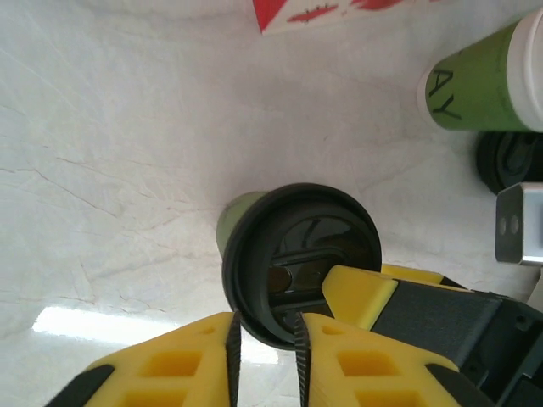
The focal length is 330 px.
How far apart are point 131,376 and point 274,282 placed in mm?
109

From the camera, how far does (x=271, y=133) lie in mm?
272

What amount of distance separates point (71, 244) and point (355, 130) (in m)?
0.245

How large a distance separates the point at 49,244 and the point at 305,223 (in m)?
0.186

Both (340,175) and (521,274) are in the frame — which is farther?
(521,274)

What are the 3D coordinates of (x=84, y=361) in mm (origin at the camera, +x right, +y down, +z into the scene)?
(-137, 118, 248)

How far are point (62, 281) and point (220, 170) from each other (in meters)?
0.140

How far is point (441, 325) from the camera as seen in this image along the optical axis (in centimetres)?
12.9

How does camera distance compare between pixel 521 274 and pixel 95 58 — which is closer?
pixel 95 58

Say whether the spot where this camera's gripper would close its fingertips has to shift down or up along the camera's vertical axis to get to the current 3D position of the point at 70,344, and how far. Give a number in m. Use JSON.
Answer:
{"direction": "down", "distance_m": 0.069}

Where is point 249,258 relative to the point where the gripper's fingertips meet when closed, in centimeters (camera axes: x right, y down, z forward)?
(-0.9, -1.0, 6.7)

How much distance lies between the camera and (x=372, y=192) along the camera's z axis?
0.308 m

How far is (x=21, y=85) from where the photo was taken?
21.6 centimetres

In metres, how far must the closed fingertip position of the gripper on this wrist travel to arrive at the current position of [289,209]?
0.079

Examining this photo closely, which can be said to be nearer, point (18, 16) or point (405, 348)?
point (405, 348)

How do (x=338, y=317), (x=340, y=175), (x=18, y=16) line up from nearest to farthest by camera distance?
1. (x=338, y=317)
2. (x=18, y=16)
3. (x=340, y=175)

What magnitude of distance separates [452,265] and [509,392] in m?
0.247

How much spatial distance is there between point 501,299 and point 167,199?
0.212 m

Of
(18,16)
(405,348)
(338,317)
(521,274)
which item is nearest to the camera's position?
(405,348)

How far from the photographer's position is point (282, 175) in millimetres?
279

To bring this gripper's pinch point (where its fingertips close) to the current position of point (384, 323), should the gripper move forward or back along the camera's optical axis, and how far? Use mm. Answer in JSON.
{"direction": "forward", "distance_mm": 41}

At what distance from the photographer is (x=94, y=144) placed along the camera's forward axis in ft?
0.766

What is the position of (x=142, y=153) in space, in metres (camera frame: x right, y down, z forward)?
(-0.091, -0.037, 0.244)

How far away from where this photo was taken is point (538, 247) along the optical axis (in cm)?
17.2

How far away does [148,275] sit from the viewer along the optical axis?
0.838ft

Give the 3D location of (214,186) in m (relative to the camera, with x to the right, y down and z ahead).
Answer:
(-0.041, -0.014, 0.263)

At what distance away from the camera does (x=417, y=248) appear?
0.332 meters
